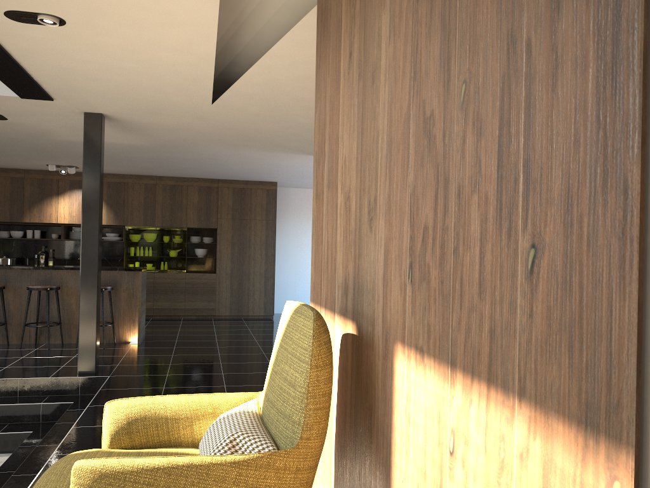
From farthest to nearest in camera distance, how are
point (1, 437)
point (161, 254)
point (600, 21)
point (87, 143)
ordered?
point (161, 254), point (87, 143), point (1, 437), point (600, 21)

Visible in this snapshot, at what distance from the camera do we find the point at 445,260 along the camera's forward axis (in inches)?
55.0

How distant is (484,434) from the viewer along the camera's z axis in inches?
46.9

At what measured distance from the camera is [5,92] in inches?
206

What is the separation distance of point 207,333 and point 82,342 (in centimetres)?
317

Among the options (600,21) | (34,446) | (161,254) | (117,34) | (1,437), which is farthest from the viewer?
(161,254)

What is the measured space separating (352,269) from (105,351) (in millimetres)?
5786

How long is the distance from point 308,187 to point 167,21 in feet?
27.7

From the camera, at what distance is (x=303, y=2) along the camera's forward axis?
3.87 m

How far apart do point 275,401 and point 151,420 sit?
0.62 meters

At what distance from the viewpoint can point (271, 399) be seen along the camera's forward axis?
6.66ft

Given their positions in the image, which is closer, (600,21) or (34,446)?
(600,21)

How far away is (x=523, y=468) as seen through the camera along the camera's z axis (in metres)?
1.05

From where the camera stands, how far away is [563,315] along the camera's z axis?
37.0 inches

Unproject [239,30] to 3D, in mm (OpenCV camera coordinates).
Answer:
(-663, -1718, 4370)

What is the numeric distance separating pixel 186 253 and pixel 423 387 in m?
10.1

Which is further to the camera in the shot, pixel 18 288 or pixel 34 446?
pixel 18 288

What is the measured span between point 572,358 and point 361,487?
1359 mm

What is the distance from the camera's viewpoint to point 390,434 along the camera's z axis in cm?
176

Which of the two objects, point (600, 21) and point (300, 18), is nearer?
point (600, 21)

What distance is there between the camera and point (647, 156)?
814 millimetres

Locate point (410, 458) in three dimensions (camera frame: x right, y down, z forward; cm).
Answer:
(24, 59, 160)

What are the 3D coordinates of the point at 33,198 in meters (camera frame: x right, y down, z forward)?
(-5.26, -0.96, 10.18)
